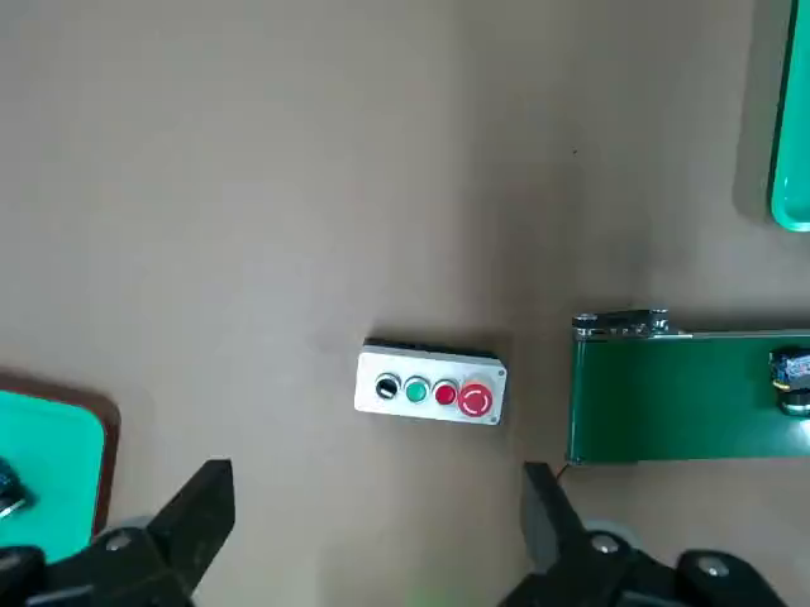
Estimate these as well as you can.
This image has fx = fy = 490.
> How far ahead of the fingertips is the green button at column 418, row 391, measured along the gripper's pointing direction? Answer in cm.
38.9
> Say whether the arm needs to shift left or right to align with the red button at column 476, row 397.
right
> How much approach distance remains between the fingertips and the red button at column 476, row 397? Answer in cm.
38.3
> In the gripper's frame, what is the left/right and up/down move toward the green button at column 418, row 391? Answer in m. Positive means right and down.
[0.014, 0.090]
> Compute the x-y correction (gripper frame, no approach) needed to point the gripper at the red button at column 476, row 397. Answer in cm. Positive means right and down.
[7.9, 9.5]
